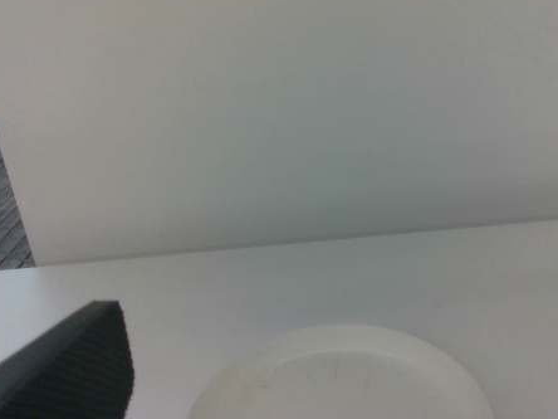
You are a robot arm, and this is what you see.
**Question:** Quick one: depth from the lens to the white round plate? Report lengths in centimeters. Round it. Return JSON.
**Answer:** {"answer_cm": 41}

